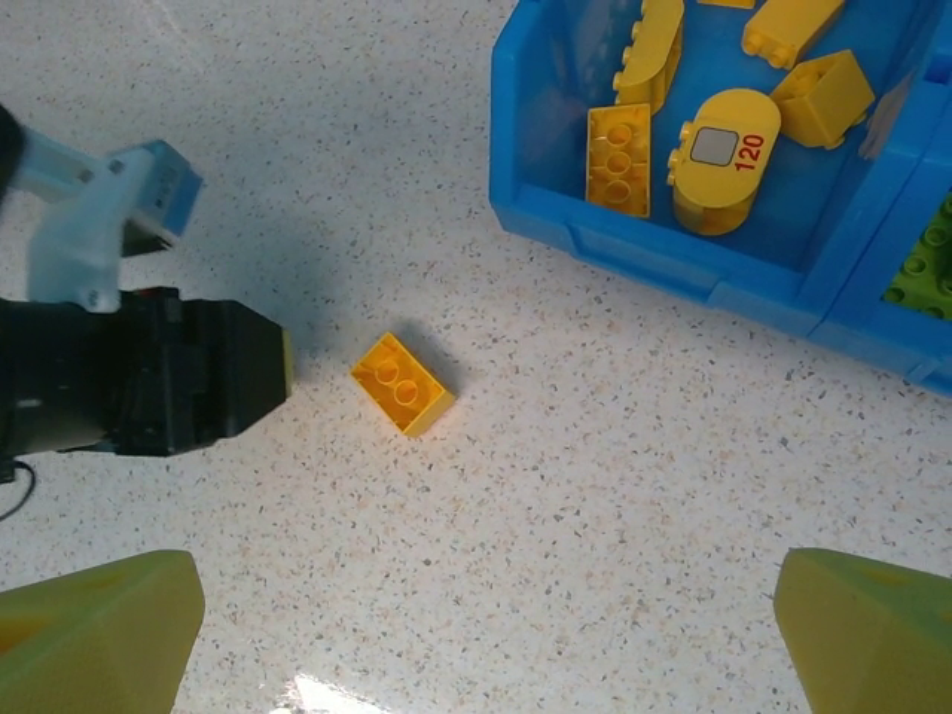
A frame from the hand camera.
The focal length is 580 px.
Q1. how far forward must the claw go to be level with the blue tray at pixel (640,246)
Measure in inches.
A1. 7.1

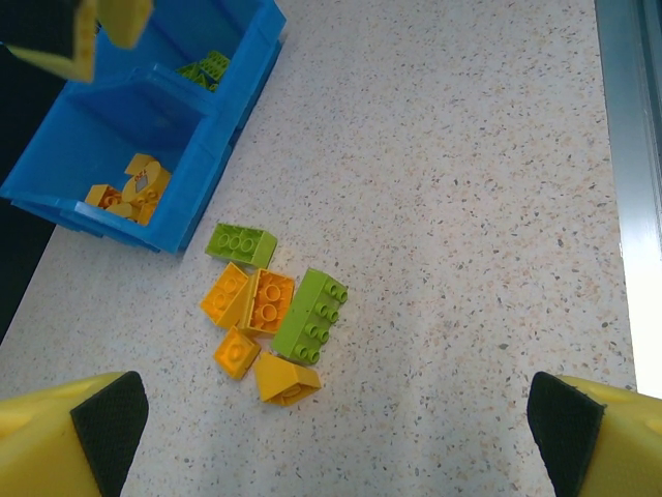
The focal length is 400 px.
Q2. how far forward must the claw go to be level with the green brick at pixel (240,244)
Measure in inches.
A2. 9.8

